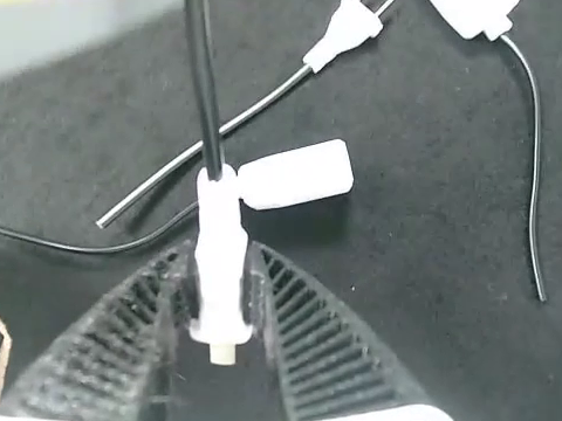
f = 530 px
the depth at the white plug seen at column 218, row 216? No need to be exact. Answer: 0.13 m.
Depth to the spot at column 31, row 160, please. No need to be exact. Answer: 0.26 m.
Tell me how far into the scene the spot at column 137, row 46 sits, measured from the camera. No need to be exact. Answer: 0.27 m.
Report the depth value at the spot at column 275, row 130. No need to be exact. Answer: 0.26 m.
